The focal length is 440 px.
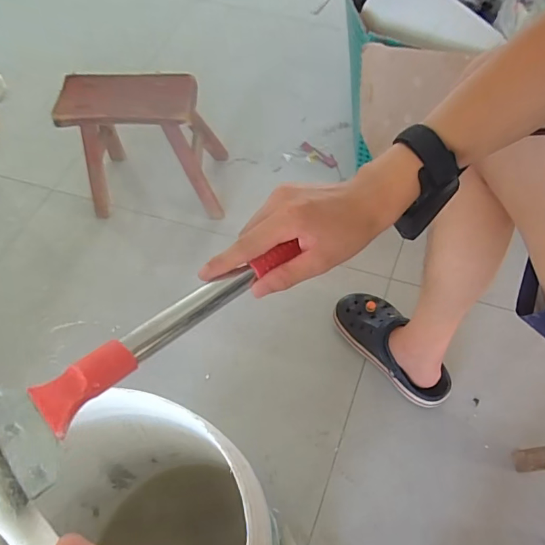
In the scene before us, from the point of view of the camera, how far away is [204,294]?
0.352 m

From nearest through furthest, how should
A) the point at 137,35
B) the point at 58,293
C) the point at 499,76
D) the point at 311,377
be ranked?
1. the point at 499,76
2. the point at 311,377
3. the point at 58,293
4. the point at 137,35

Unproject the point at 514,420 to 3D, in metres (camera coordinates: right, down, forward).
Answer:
(0.444, 0.270, 0.709)

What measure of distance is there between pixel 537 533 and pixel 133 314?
865 mm

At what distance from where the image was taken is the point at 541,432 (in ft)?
2.238

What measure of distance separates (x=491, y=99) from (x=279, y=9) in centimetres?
129.9

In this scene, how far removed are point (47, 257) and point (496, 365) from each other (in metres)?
0.963

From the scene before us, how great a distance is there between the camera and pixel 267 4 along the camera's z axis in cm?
154.4

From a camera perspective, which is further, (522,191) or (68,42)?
(68,42)

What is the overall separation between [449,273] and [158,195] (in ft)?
2.471

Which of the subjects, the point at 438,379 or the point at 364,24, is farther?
the point at 364,24

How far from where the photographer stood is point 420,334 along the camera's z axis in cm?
68.4

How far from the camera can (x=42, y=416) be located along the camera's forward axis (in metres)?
0.278

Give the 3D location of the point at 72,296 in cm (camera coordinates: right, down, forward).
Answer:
(-39.7, 6.6, 99.7)

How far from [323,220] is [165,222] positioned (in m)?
0.803

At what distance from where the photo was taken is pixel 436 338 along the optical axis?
663mm

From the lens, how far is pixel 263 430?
76.7 centimetres

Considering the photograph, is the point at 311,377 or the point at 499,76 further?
the point at 311,377

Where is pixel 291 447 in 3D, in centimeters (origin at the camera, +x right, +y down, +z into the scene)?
(3.5, 31.5, 74.4)

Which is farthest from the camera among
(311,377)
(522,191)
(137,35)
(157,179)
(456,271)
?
(137,35)

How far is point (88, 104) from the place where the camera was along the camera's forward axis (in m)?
0.979

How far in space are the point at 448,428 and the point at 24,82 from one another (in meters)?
1.397

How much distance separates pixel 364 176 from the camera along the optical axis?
390 millimetres
